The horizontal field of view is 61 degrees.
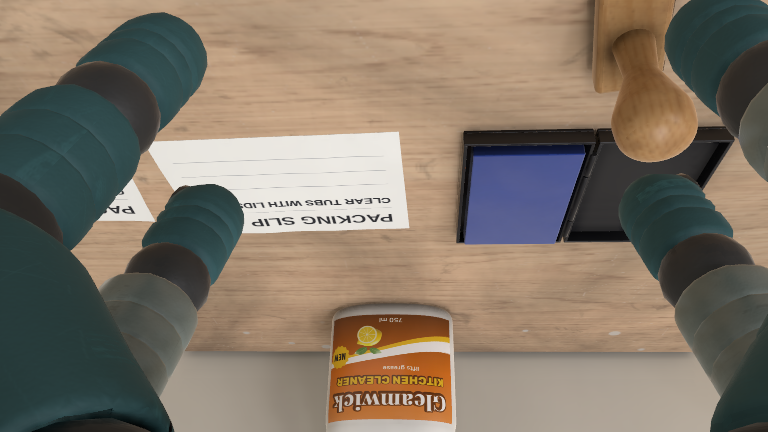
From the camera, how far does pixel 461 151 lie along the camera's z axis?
0.38 meters

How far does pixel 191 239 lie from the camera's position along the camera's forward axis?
125 mm

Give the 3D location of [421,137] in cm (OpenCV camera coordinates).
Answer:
(2.1, -4.4, 36.7)

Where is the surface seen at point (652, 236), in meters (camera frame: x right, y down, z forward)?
(0.050, 0.004, 0.122)

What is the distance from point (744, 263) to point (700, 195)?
0.064 feet

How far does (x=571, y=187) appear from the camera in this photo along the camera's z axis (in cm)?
38.1

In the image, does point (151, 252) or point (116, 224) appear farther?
point (116, 224)

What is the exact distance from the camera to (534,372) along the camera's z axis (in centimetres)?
64.6

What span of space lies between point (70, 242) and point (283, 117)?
27.6 centimetres

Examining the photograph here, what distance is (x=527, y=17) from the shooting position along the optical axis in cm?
29.3

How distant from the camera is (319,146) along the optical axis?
37.5 cm

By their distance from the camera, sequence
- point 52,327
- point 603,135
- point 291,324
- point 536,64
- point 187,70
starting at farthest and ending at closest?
point 291,324
point 603,135
point 536,64
point 187,70
point 52,327

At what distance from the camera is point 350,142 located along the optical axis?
14.62 inches

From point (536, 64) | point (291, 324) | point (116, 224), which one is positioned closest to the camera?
point (536, 64)

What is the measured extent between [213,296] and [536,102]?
33.7 centimetres

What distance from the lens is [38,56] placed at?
0.32m

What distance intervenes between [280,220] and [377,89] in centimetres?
14.7

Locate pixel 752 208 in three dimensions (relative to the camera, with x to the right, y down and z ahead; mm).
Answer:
(239, -5, 421)

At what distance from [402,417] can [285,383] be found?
190mm

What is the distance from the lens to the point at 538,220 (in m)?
0.41

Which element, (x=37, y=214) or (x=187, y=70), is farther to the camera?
(x=187, y=70)

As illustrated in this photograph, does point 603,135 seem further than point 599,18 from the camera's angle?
Yes

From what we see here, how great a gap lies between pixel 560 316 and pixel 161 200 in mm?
351
